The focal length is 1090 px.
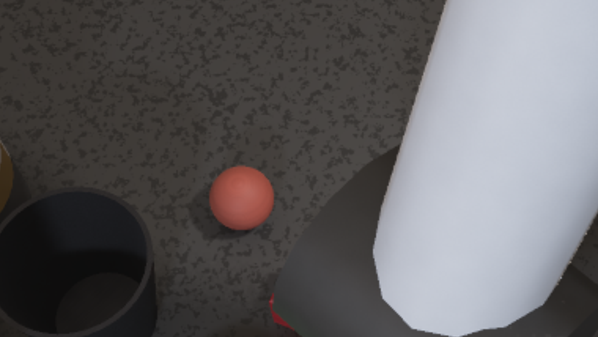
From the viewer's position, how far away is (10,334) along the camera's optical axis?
0.68m

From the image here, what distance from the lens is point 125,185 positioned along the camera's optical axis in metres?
0.72

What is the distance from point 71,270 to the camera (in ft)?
2.22

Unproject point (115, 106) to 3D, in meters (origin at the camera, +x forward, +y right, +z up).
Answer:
(0.752, -0.121, 0.041)

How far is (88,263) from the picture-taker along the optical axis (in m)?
0.68

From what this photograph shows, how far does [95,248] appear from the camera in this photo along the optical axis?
2.189 feet

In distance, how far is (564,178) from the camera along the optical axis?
35.8 centimetres

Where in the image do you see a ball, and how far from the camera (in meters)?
(241, 197), 0.670 meters

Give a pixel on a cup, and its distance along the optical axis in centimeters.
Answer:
(76, 274), 68.1 centimeters

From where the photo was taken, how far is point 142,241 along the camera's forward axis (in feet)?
2.04

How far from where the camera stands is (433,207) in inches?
15.44
